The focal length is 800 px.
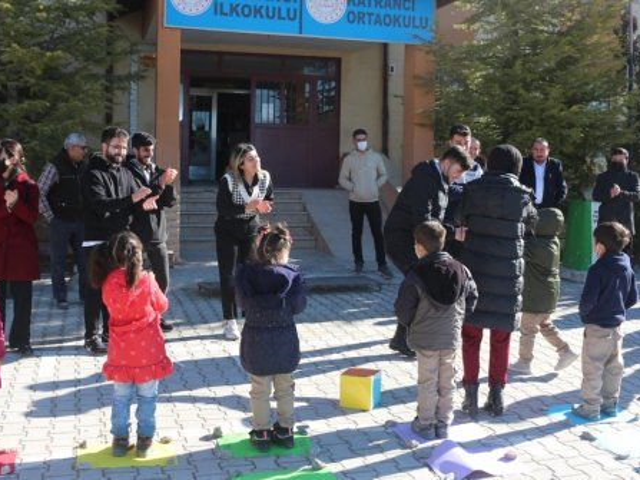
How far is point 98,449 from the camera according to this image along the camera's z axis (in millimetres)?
4444

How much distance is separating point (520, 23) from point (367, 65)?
4.99 m

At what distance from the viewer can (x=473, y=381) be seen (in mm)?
5186

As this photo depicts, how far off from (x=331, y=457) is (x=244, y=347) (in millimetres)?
786

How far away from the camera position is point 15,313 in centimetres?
626

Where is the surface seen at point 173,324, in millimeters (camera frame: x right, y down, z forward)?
(-1402, 811, 7639)

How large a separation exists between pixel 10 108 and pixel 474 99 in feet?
20.0

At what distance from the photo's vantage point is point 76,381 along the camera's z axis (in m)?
5.71

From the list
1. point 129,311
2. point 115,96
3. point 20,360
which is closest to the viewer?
point 129,311

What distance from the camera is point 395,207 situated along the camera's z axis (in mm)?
6270

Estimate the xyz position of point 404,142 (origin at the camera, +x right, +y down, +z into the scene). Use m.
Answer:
(1.36, -1.57, 12.95)

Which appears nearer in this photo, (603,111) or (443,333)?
(443,333)

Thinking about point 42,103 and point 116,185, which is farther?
point 42,103

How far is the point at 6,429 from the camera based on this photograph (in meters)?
4.75

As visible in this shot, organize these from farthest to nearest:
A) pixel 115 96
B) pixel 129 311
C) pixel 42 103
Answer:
pixel 115 96 → pixel 42 103 → pixel 129 311

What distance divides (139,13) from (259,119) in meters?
3.05

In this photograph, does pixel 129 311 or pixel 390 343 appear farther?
pixel 390 343

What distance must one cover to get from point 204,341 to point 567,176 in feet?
21.7

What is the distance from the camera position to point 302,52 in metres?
15.5

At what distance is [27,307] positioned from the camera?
627 centimetres

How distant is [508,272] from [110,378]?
2504 millimetres

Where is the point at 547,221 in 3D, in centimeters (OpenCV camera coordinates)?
(163, -13, 583)

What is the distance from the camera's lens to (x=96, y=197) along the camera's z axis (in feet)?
20.4
